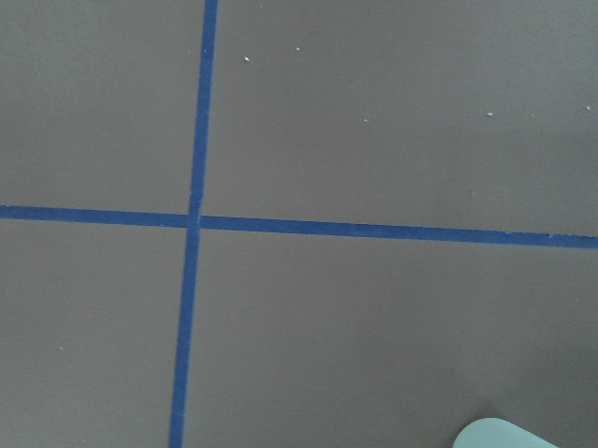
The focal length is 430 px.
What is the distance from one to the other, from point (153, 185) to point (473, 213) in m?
0.24

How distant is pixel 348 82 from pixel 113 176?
19.1 centimetres

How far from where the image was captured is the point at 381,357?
1.053ft

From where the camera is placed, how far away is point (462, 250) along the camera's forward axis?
1.066 feet

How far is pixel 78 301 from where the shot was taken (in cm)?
32.1

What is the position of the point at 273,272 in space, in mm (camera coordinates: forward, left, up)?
(323, 19, -35)

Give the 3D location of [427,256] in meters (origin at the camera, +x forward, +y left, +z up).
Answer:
(0.325, -0.096, -0.023)

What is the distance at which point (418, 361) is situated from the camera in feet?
1.05

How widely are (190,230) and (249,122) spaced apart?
92 millimetres

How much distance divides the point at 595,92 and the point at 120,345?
40.8 centimetres

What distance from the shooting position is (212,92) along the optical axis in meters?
0.33

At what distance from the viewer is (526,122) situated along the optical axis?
33.0cm

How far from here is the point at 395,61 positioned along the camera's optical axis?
0.33 meters

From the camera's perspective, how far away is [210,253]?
1.062 feet

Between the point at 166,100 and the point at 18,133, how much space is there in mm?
115

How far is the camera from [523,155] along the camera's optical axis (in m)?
0.33

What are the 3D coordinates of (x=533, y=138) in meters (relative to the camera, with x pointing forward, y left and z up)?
(0.330, -0.178, 0.066)

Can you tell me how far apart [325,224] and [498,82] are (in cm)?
17.2
